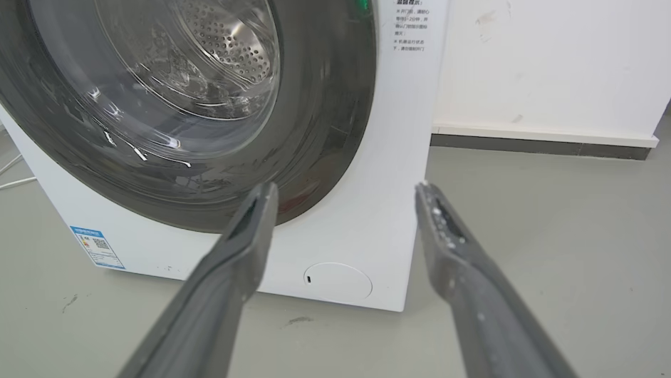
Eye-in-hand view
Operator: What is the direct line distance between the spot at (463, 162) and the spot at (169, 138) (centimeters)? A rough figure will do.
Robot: 80 centimetres
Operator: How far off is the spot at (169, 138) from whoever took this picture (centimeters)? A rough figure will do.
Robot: 47 centimetres
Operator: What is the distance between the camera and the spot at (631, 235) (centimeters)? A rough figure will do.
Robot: 75 centimetres
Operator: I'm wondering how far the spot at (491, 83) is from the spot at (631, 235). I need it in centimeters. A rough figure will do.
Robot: 48 centimetres
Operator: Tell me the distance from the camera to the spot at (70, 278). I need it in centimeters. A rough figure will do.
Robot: 74 centimetres
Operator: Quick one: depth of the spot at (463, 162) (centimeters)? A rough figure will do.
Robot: 100 centimetres
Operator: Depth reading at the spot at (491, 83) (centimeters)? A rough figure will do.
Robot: 91 centimetres
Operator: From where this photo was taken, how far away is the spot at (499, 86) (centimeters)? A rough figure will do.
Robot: 91 centimetres
